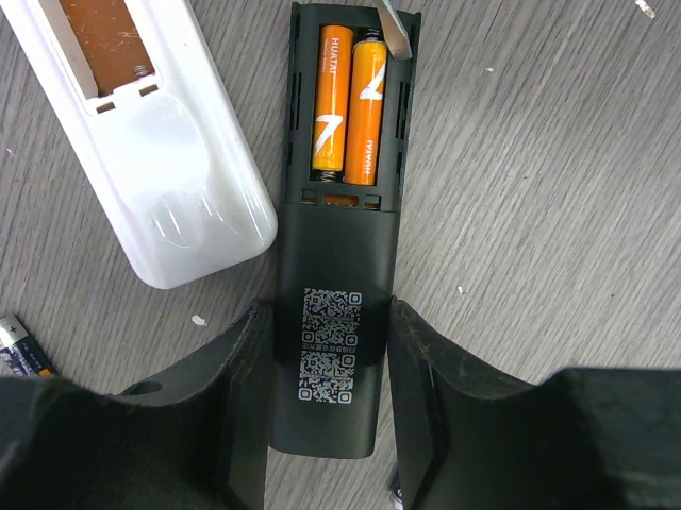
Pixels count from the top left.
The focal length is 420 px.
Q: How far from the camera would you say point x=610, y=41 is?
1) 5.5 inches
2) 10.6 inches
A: 1)
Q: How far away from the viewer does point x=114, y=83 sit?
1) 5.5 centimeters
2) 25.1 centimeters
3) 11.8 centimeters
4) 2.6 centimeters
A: 3)
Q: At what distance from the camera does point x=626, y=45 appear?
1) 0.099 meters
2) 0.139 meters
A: 2)
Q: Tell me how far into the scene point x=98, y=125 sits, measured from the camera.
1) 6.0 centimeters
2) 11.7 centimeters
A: 2)
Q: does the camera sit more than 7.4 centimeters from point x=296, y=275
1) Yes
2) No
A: 1)
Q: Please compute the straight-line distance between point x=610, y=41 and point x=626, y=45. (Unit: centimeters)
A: 0.6 centimeters
